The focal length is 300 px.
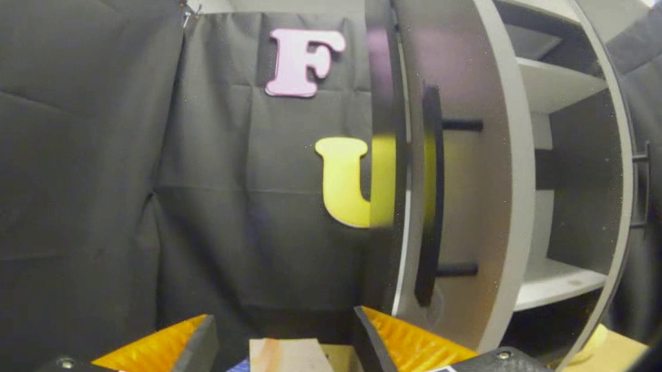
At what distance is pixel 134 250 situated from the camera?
74.4cm

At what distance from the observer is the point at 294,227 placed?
923 millimetres

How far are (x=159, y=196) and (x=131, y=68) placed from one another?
0.51m

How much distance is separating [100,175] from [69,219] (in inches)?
6.84

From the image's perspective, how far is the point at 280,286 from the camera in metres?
0.89

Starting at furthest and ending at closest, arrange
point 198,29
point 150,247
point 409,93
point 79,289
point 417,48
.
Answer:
1. point 198,29
2. point 150,247
3. point 79,289
4. point 409,93
5. point 417,48

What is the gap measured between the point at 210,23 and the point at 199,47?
163mm

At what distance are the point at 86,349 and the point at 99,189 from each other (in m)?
0.55

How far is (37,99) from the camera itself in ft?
1.23

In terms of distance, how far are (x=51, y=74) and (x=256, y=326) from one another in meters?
1.07

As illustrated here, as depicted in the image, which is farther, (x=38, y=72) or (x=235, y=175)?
(x=235, y=175)

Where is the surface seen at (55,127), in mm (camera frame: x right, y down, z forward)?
(-644, -151, 444)

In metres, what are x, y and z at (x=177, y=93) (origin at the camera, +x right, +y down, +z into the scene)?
(-0.559, -0.392, 0.916)

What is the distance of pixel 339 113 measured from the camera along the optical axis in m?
1.02

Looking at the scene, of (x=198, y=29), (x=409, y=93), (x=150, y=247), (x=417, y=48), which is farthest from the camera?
(x=198, y=29)

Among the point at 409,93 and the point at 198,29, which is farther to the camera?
the point at 198,29

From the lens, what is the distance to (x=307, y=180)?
0.95m

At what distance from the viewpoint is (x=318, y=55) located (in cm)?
104.0

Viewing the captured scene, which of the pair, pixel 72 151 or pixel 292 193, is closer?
pixel 72 151

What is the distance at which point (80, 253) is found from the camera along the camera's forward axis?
526 mm

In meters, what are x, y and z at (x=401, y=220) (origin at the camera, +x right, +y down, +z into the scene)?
(0.098, 0.054, 0.393)

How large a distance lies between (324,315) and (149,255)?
0.63m

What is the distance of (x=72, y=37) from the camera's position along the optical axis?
1.427 feet
